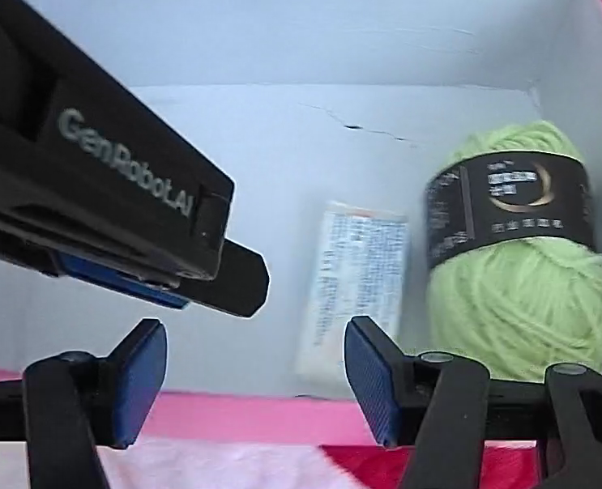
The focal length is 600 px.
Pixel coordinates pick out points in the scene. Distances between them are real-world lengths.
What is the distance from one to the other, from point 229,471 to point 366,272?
0.353 feet

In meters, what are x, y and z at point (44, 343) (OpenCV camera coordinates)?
(-0.127, 0.051, 0.279)

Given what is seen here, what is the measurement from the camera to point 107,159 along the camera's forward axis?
7.1cm

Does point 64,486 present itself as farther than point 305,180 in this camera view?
No

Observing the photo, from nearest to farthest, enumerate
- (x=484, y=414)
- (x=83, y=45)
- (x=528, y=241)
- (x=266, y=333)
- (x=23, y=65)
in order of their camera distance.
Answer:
(x=23, y=65) → (x=484, y=414) → (x=528, y=241) → (x=266, y=333) → (x=83, y=45)

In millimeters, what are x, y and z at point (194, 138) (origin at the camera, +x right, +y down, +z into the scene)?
(-60, -59, 331)

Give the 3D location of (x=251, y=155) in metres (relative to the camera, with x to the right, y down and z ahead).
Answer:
(-0.027, -0.048, 0.324)

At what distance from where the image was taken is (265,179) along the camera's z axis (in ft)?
1.041

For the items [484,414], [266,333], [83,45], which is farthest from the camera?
[83,45]

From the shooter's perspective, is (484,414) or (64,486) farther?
(484,414)

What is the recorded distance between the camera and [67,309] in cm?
28.8

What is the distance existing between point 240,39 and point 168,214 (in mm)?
246

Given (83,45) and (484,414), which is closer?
(484,414)

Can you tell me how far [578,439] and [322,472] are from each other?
19.8cm

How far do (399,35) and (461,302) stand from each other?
15.4cm

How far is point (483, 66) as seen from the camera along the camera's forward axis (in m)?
0.322

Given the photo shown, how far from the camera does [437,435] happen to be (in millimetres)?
75

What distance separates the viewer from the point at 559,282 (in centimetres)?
21.0

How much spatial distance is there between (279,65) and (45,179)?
0.922 feet

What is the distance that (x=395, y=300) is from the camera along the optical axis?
263mm

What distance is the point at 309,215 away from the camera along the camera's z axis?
1.009 feet

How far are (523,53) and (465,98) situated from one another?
0.044 metres

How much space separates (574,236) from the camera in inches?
8.72
